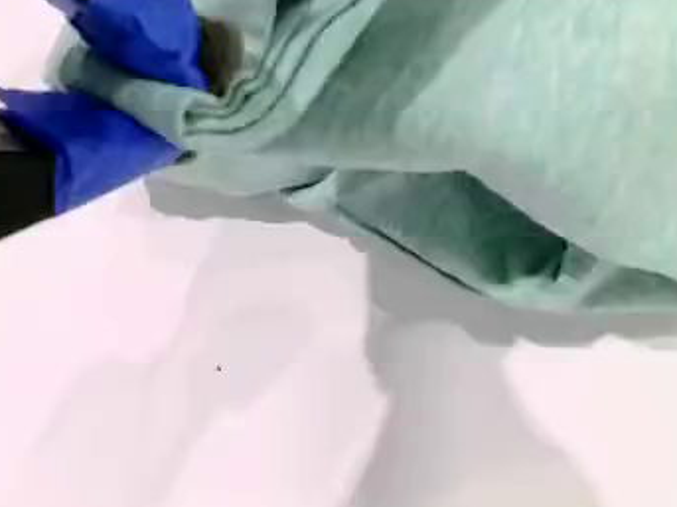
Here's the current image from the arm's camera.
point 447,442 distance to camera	5.3 inches.
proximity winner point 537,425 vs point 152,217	Point 537,425.
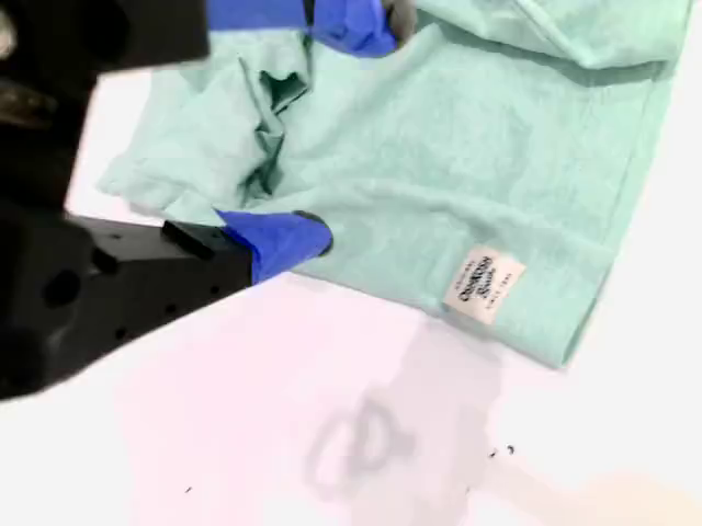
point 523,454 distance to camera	5.9 inches.
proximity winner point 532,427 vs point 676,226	Point 676,226.
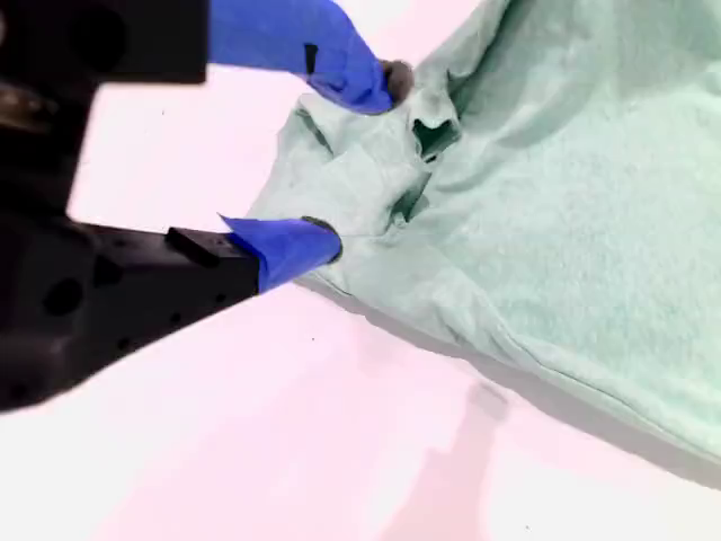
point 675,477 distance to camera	4.2 inches.
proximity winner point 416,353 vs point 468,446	Point 468,446.
